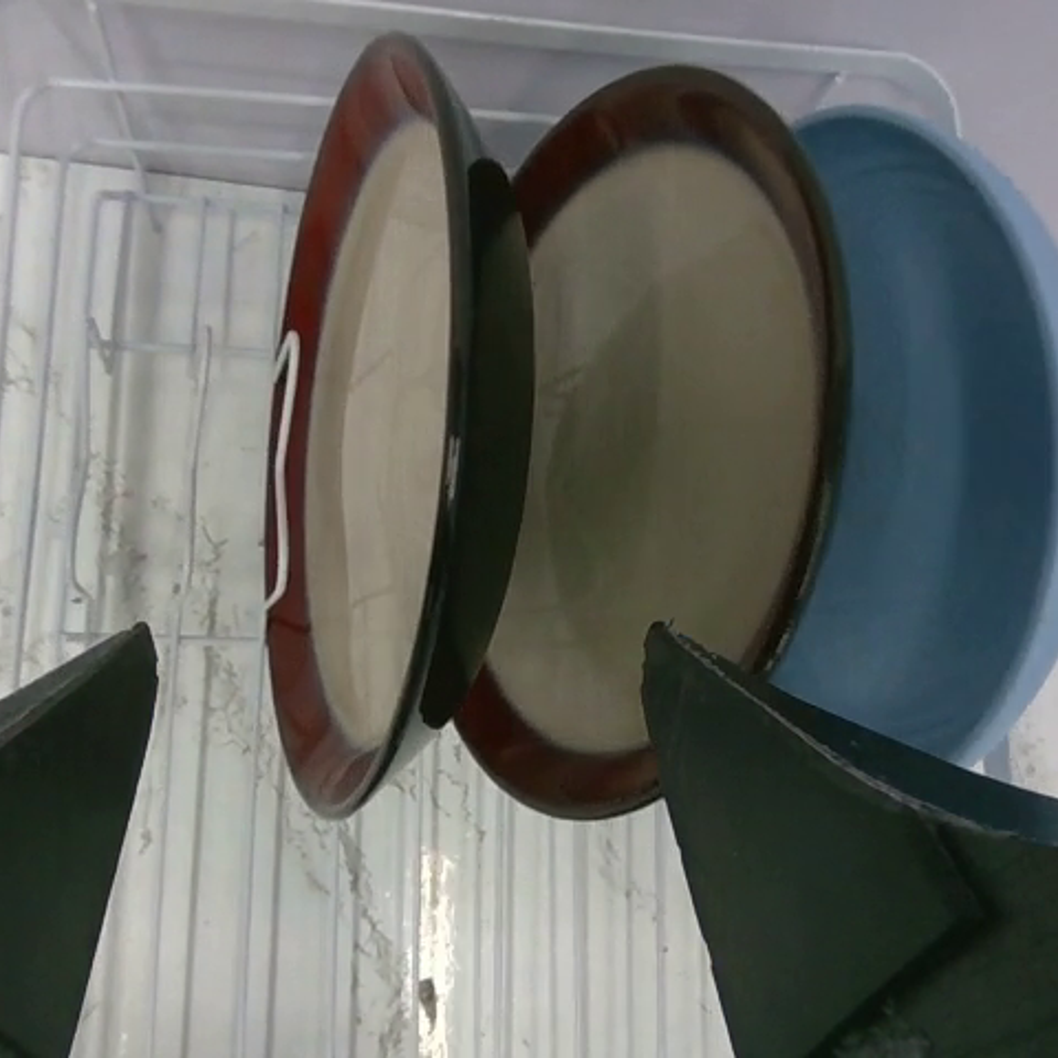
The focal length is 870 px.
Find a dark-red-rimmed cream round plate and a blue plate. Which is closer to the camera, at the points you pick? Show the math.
Dark-red-rimmed cream round plate: at (686, 265), depth ≈ 21.6 cm
Blue plate: at (935, 616), depth ≈ 19.2 cm
Depths: 19.2 < 21.6
Closer: blue plate
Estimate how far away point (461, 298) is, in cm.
15.0
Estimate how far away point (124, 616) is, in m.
0.332
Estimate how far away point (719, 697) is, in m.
0.113
